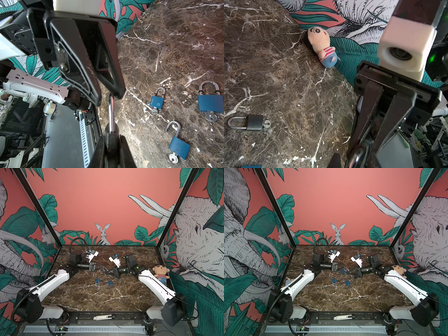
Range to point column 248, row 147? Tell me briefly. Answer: Estimated at 30.1 cm.
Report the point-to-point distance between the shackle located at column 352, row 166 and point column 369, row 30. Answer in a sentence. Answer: I'd say 61.7 cm.
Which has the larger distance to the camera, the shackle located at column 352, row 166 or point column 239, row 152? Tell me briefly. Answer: Farther: point column 239, row 152
